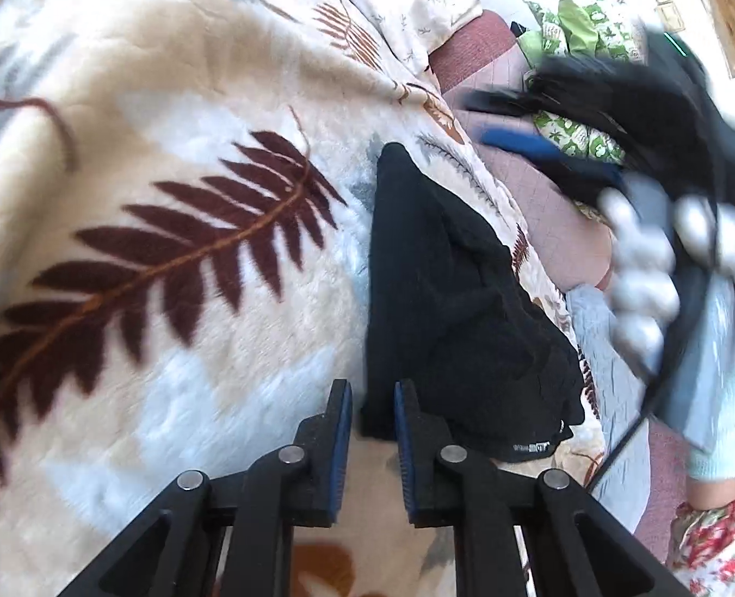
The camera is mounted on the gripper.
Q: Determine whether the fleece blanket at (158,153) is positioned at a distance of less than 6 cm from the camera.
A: no
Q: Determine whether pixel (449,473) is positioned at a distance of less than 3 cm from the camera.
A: no
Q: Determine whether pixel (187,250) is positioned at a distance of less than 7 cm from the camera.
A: no
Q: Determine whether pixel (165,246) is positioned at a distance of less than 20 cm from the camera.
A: yes
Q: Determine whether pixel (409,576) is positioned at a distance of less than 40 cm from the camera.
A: yes
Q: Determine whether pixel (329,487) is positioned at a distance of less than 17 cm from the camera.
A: yes
